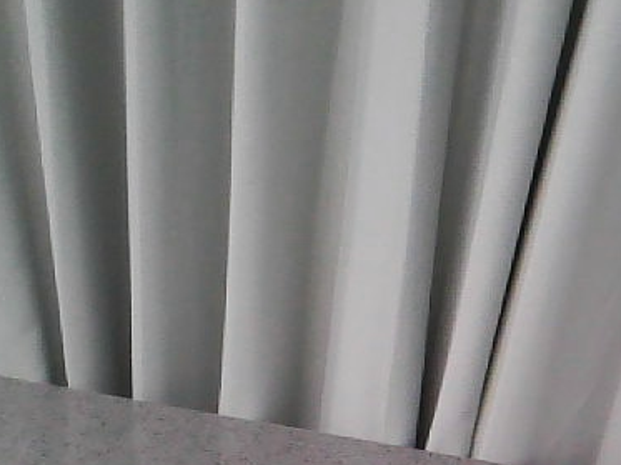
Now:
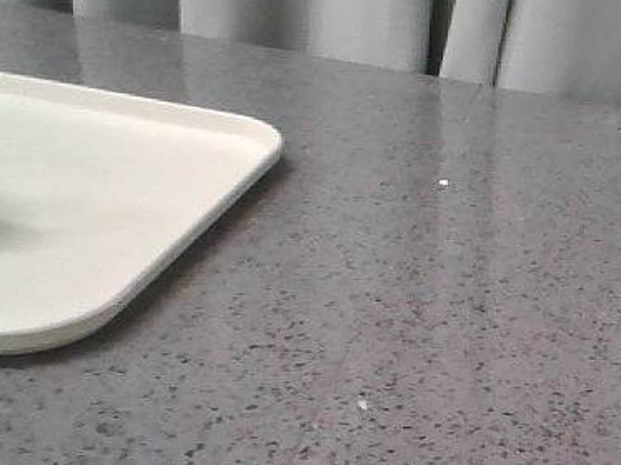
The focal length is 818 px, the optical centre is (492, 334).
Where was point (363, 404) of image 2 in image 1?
out of view
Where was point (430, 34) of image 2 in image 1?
[419, 415]
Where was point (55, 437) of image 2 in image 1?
out of view
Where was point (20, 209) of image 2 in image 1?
out of view
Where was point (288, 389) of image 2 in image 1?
out of view
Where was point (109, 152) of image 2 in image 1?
out of view
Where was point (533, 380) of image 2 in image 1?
out of view
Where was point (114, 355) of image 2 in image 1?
out of view
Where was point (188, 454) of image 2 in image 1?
out of view
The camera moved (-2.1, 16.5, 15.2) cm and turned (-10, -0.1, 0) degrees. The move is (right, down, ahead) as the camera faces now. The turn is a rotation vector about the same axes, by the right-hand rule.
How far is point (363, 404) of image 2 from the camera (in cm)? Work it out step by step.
In image 1: out of view, so can't triangulate
Estimated depth ≈ 26.9 cm
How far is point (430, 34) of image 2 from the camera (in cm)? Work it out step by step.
In image 1: (419, 415)
Lens distortion: small
Without the rotation = (419, 415) rotated by (10, 0.1, 0) degrees = (421, 272)
Parallax in y = 272 − 34 = 238 px
Pixels from centre = 272 − 334 = -62 px
Depth = (focal length × move down − pixels from centre × move ahead) ÷ parallax = (818 × 16.5 − (-62) × 15.2) ÷ 238 = (13497 − (-942.4)) ÷ 238 = 14439.4 ÷ 238 = 60.7 cm
